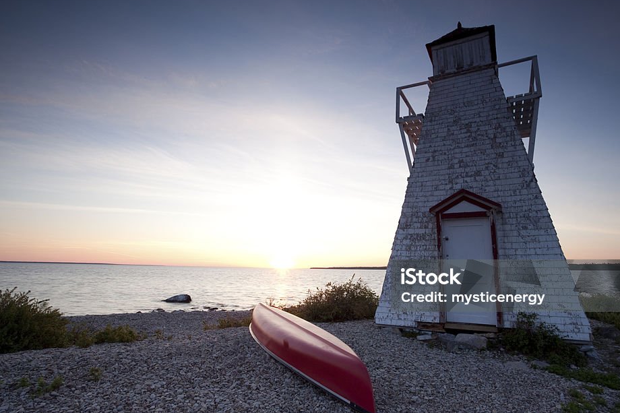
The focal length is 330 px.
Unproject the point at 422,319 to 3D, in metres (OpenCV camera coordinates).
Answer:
(3.30, 3.32, 9.39)

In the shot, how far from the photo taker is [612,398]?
18.4 feet

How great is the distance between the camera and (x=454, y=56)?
36.2ft

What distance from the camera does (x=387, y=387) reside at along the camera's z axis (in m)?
5.69

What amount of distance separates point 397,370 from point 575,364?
4.28 meters

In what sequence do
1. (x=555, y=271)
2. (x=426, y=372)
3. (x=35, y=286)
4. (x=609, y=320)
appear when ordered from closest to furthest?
1. (x=426, y=372)
2. (x=555, y=271)
3. (x=609, y=320)
4. (x=35, y=286)

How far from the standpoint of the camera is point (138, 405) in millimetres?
4714

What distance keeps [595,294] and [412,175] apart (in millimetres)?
16242

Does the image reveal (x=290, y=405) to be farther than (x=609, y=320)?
No

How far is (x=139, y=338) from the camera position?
30.4 ft

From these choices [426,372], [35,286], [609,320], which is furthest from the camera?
[35,286]

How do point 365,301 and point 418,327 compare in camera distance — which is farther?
point 365,301

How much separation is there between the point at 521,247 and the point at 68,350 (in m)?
11.1

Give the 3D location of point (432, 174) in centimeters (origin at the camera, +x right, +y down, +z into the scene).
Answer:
(393, -101, 1027)

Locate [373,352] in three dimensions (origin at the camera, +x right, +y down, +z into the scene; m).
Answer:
(1.49, 3.41, 7.54)

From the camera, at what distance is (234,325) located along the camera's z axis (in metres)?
11.0

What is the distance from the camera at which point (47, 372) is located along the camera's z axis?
18.1 ft

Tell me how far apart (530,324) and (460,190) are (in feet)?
12.9

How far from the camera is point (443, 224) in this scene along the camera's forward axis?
31.9 feet

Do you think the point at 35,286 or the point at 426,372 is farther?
the point at 35,286

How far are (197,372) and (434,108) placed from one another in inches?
401

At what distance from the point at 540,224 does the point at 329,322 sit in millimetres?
7225

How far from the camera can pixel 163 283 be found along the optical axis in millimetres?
49707
